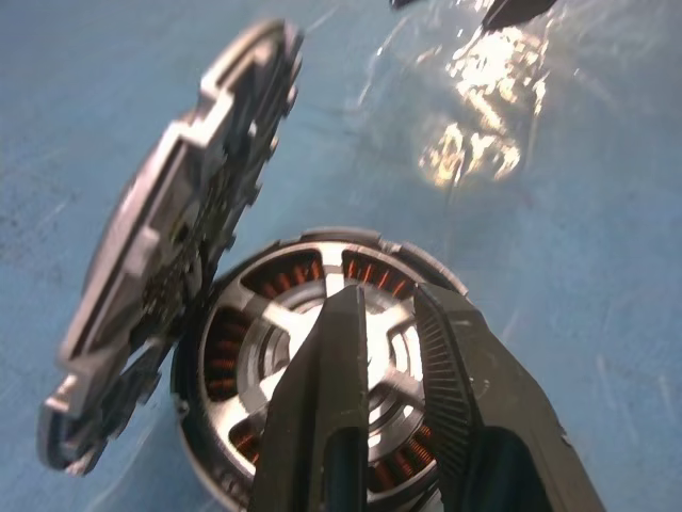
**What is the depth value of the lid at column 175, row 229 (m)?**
0.074m.

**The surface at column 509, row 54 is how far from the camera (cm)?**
28.9cm.

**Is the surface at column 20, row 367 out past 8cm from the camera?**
Yes.

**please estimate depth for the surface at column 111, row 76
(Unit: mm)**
261mm.

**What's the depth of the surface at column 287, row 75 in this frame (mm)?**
95mm.

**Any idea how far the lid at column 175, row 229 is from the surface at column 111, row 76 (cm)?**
24.7cm.

